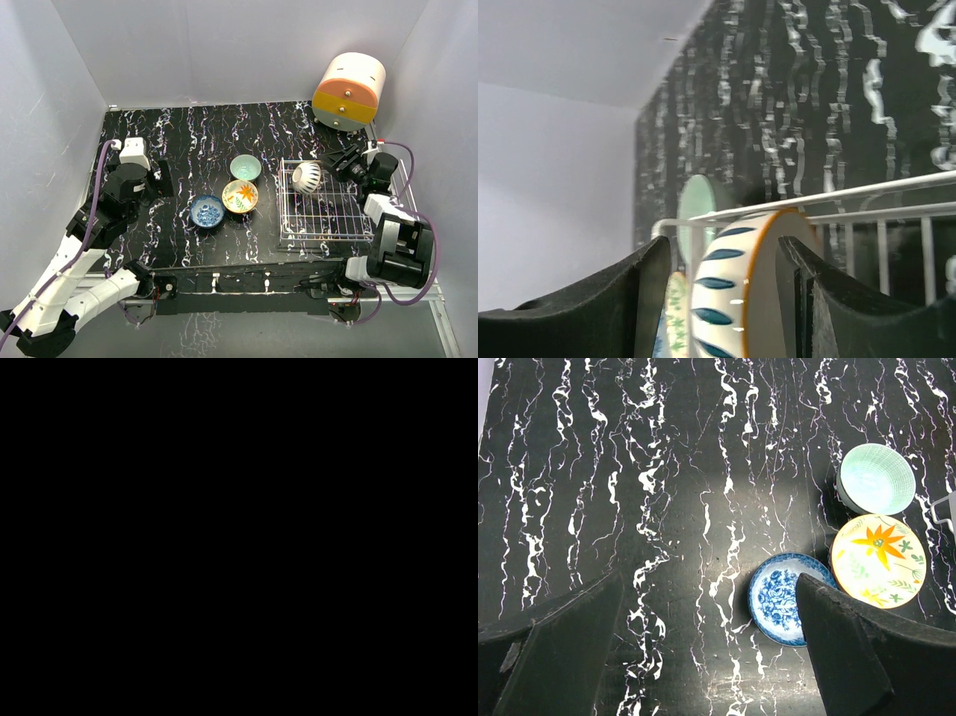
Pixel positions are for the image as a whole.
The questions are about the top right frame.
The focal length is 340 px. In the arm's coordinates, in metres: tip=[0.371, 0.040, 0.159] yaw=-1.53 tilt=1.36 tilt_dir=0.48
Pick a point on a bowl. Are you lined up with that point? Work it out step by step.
Bowl: pixel (733, 321)
Where the gripper would land if lowered vertically: (926, 250)
Offset right in the image ≈ -0.013 m
Offset up in the image ≈ -0.035 m
Image right, in the arm's axes = (cos(yaw), sin(yaw)) = (cos(-1.53), sin(-1.53)) = (0.041, -0.999)
Image up, in the arm's axes = (-sin(yaw), cos(yaw)) = (0.999, 0.041)
Move = offset right × image right + offset up × image up = -0.013 × (0.041, -0.999) + (-0.035) × (0.999, 0.041) = (-0.035, 0.012) m
Goal = tip + move = (0.371, 0.040) + (-0.035, 0.012) = (0.336, 0.052) m
Distance to move = √((-0.035)² + 0.012²) = 0.037 m
Lined up (within 0.02 m)? 0.037 ≥ 0.02, so no
